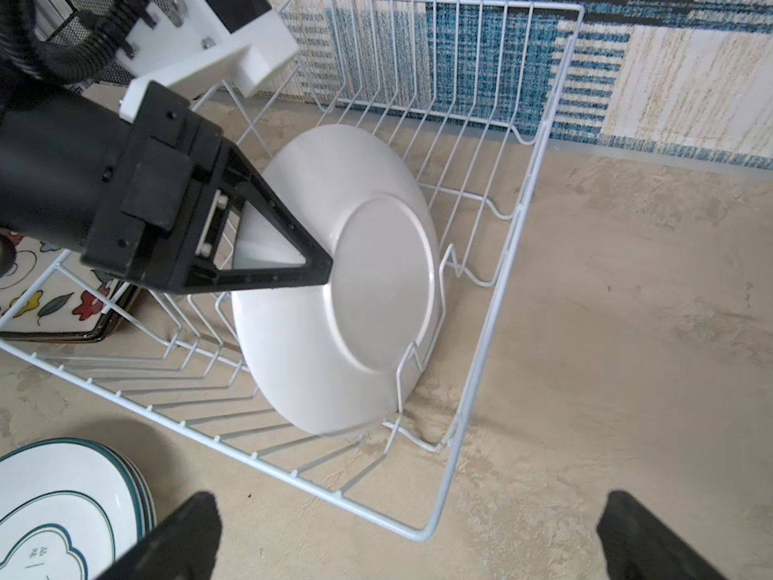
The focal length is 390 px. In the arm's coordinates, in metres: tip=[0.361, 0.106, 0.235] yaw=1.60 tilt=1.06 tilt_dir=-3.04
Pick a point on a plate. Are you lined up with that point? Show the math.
Plate: at (343, 326)
Where the gripper would land if it went straight down: (452, 559)
Offset right in the image ≈ -0.053 m
Offset up in the image ≈ 0.106 m
Image right, in the arm's axes = (cos(yaw), sin(yaw)) = (cos(1.60), sin(1.60)) = (-0.029, 1.000)
Image up, in the arm's axes = (-sin(yaw), cos(yaw)) = (-1.000, -0.029)
Move = offset right * image right + offset up * image up = -0.053 * (-0.029, 1.000) + 0.106 * (-1.000, -0.029) = (-0.104, -0.056) m
Goal = tip + move = (0.361, 0.106) + (-0.104, -0.056) = (0.257, 0.050) m
Length of the move = sqrt((-0.104)^2 + (-0.056)^2) = 0.118 m
Lined up (within 0.02 m)? 0.118 >= 0.02, so no
